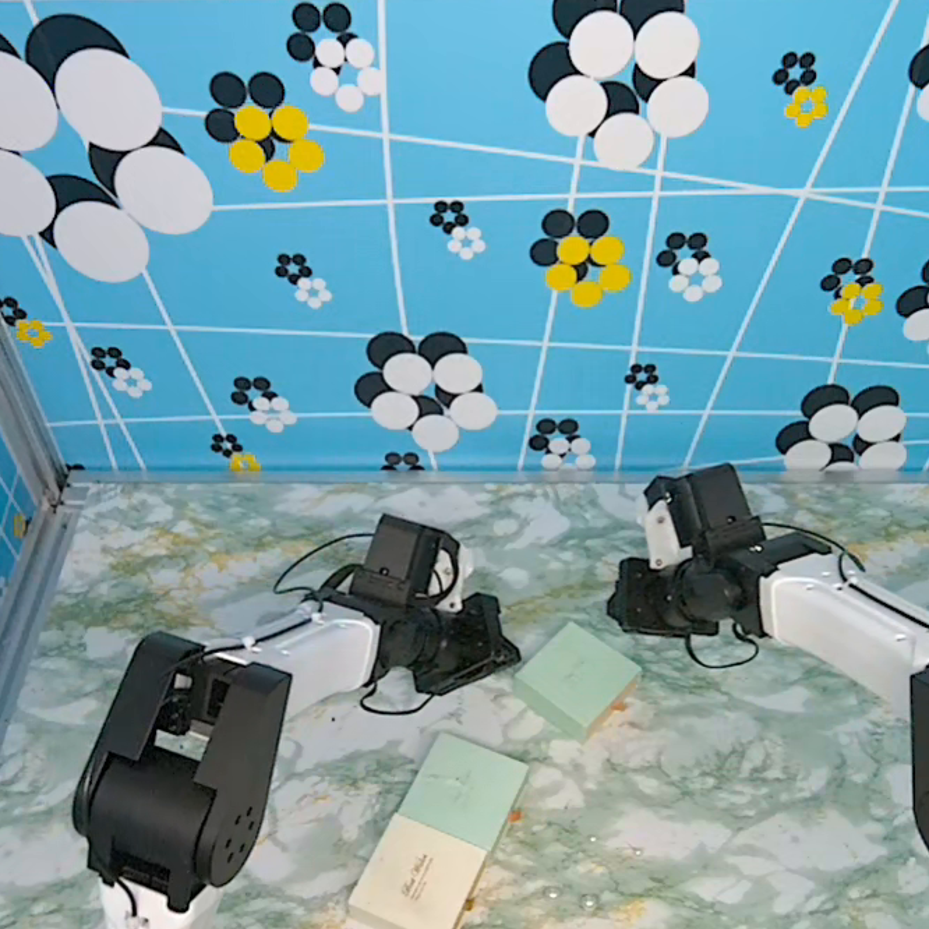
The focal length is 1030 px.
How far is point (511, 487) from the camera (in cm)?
122.1
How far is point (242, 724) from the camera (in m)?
0.572
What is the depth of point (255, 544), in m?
1.170
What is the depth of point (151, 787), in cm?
57.2
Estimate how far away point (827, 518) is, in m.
1.186
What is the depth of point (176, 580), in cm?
113.3
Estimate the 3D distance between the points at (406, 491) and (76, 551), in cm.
38.3
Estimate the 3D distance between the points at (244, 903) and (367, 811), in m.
0.135
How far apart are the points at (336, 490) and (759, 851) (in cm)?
62.2
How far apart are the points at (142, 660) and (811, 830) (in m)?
0.638
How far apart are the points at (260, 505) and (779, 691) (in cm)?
61.7
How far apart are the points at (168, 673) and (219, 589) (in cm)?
54.8
